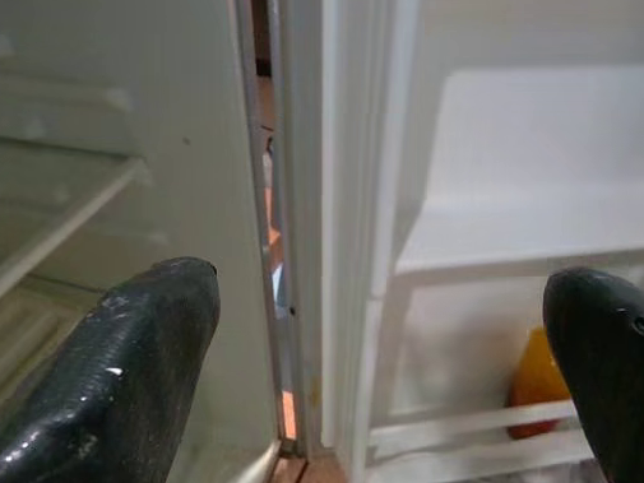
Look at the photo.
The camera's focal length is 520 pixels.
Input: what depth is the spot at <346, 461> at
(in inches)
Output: 21.9 in
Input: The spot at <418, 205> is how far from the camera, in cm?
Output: 41.6 cm
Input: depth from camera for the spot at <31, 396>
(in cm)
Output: 5.9 cm
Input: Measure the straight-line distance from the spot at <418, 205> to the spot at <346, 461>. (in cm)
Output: 30.9 cm
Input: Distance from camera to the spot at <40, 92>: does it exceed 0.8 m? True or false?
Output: false
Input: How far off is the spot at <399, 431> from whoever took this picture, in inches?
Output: 21.0 in
